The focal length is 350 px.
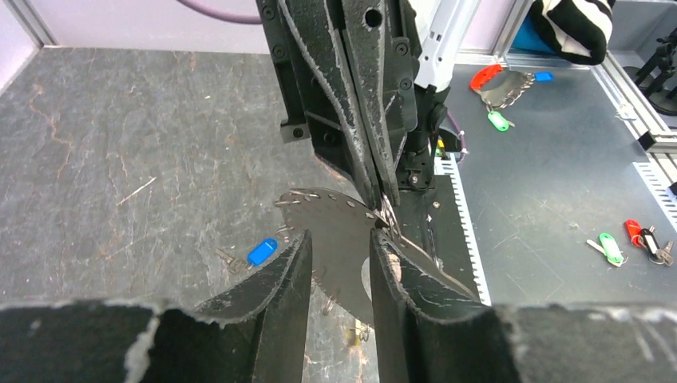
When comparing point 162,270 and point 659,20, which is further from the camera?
point 659,20

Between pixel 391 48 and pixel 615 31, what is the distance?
1.222 m

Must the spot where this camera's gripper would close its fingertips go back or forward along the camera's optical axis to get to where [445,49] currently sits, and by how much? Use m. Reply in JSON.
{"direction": "forward", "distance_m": 0.290}

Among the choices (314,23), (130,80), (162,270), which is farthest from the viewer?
(130,80)

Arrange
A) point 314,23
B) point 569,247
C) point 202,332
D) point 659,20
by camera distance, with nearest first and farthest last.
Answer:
point 202,332 < point 314,23 < point 569,247 < point 659,20

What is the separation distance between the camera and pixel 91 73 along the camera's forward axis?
0.685m

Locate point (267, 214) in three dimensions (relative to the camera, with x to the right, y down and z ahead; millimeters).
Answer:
(-116, 33, 525)

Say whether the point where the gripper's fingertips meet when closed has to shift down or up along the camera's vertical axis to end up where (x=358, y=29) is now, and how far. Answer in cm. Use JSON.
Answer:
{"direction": "up", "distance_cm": 8.7}

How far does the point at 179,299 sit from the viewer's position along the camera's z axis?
17.50 inches

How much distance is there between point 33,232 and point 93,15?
49.2 cm

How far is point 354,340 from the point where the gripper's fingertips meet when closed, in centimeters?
32.7

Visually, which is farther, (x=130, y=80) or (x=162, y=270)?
(x=130, y=80)

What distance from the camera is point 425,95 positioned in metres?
0.485

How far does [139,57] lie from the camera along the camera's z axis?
2.373ft

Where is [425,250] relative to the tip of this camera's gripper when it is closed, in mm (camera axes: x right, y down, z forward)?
(122, 66, 356)

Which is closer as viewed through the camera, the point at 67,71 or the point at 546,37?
the point at 67,71

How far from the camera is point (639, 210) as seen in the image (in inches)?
22.41

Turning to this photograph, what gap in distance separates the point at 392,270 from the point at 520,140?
644 mm

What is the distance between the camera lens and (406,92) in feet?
0.624

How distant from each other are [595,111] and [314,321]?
704 millimetres

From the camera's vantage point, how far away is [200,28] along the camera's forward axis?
0.739 metres

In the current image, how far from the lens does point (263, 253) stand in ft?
1.592

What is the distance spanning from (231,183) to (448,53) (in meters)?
0.373

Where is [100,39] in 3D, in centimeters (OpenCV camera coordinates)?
(-53.8, -33.9, 75.6)

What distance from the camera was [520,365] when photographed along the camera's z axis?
31 millimetres

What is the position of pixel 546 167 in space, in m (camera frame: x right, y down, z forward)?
(0.360, -0.045, 0.610)

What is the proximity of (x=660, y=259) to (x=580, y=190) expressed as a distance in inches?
5.72
